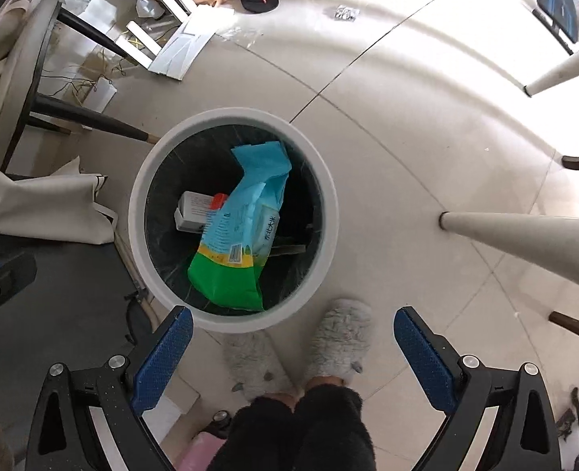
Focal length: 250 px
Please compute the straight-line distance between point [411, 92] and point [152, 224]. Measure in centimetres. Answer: 57.8 cm
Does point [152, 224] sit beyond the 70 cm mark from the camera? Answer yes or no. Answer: No
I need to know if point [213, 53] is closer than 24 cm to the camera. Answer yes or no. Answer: No
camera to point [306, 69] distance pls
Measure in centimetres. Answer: 47.4 cm
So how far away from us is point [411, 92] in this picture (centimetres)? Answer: 44.4 cm
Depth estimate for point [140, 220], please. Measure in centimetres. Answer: 27.4 cm
